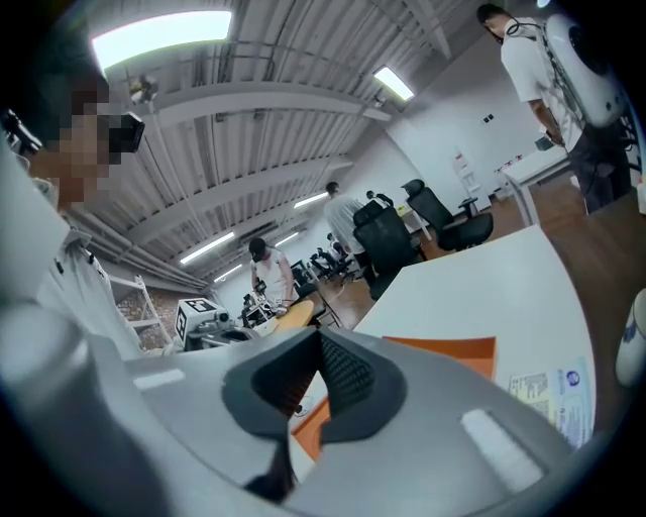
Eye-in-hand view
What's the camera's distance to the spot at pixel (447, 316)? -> Approximately 1.0 ft.
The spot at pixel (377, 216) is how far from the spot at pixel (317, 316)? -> Approximately 4.7 ft.
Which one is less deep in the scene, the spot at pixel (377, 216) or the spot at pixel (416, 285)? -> The spot at pixel (416, 285).
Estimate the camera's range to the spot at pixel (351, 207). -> Approximately 5.2 ft.
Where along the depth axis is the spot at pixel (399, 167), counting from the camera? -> Approximately 9.5 ft.
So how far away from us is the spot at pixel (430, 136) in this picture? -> Approximately 6.9 ft.
